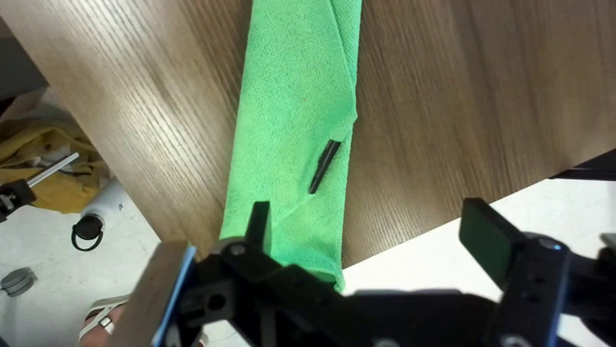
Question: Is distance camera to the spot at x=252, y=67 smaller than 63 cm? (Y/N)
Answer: Y.

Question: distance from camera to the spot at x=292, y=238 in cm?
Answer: 30.4 cm.

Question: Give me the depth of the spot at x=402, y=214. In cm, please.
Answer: 32.0 cm.

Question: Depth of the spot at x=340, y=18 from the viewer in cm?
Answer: 25.2 cm.

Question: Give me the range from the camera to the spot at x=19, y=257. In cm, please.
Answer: 103.0 cm.

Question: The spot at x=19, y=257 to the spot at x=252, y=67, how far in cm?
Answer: 116.2 cm.

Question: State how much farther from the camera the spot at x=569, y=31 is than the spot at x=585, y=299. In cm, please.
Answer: 17.0 cm.

